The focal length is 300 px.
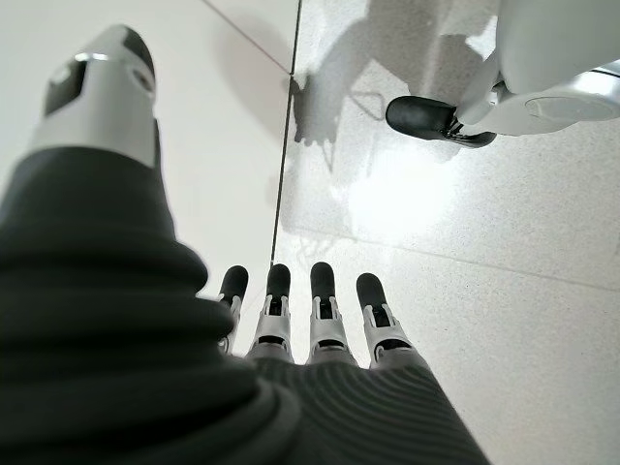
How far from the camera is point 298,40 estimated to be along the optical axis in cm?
58.2

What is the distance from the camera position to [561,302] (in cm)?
55.6

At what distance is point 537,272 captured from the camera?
55.6 centimetres

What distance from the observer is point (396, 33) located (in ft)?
1.78

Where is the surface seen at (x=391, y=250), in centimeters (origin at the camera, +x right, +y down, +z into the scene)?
(20.4, 7.2, 60.6)

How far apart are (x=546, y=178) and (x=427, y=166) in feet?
0.61

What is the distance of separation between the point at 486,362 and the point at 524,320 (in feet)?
0.36

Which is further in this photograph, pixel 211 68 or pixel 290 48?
pixel 290 48

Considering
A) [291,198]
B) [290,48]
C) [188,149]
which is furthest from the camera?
[291,198]

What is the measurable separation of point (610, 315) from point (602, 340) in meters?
0.05

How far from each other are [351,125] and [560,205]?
1.244 feet

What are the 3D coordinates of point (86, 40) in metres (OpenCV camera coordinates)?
(-0.125, -0.107, 0.193)

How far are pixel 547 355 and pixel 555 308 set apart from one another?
0.09 metres

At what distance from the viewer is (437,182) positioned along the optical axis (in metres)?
0.57

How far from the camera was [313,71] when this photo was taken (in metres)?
0.58

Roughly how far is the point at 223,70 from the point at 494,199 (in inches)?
19.83

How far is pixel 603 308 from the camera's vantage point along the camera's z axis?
1.782 feet

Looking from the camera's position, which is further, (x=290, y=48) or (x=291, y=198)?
(x=291, y=198)

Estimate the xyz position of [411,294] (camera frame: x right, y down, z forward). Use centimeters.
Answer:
(24.4, 16.1, 61.2)

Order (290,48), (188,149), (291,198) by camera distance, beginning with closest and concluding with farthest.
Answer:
(188,149) < (290,48) < (291,198)

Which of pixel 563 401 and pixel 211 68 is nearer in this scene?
pixel 211 68

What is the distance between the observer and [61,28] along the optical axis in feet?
0.59

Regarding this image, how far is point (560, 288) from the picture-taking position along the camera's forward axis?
55.3 cm
